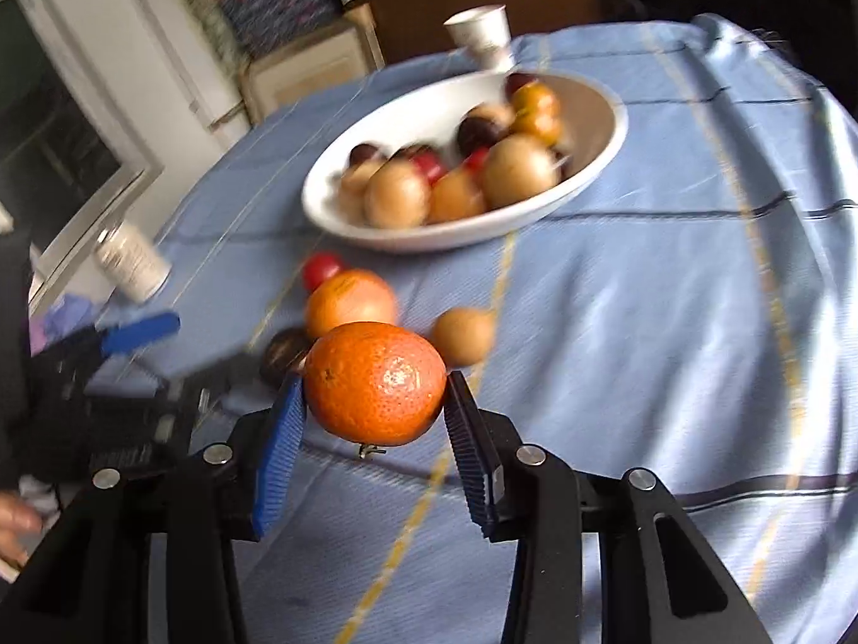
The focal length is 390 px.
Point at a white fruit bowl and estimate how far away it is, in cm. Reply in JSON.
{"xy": [428, 113], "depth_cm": 37.1}
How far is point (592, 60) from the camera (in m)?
0.37
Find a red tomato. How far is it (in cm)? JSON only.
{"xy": [323, 264], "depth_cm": 24.5}
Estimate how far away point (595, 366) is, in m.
0.15
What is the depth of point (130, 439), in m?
0.12
